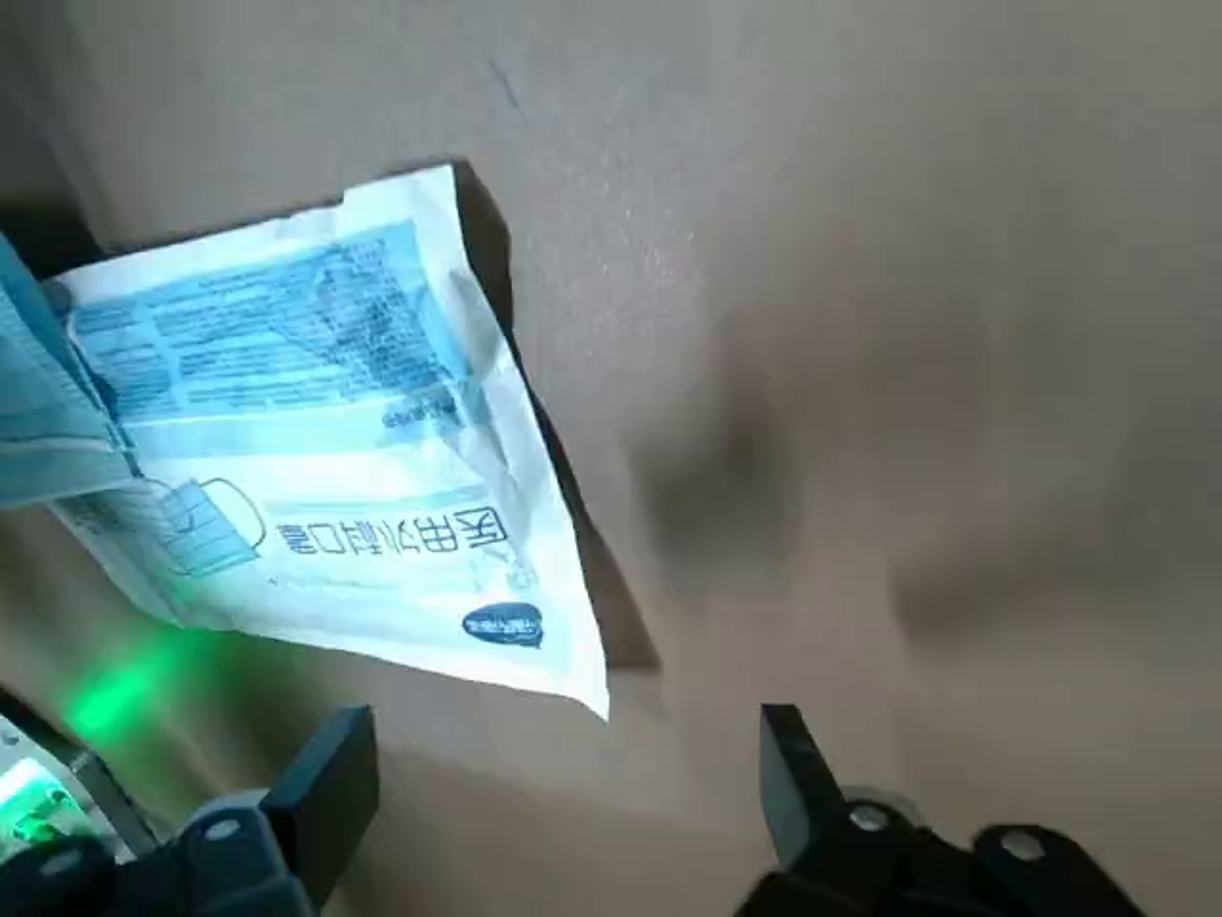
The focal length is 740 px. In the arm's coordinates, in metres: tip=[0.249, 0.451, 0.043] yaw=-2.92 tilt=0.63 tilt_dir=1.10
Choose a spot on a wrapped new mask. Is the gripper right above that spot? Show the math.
Wrapped new mask: at (342, 423)
Going straight down, the gripper lands at: (641, 606)
Error right in the picture ≈ -0.080 m
Error up in the picture ≈ 0.036 m
Picture right, in the arm's axes = (cos(yaw), sin(yaw)) = (cos(-2.92), sin(-2.92)) = (-0.976, -0.220)
Picture up, in the arm's axes = (-sin(yaw), cos(yaw)) = (0.220, -0.976)
Move = error right · picture right + error up · picture up = -0.080 · (-0.976, -0.220) + 0.036 · (0.220, -0.976) = (0.086, -0.018) m
Target = tip + move = (0.249, 0.451) + (0.086, -0.018) = (0.335, 0.433) m
Distance to move = √(0.086² + (-0.018)²) = 0.088 m
Lined up (within 0.02 m)? 0.088 ≥ 0.02, so no
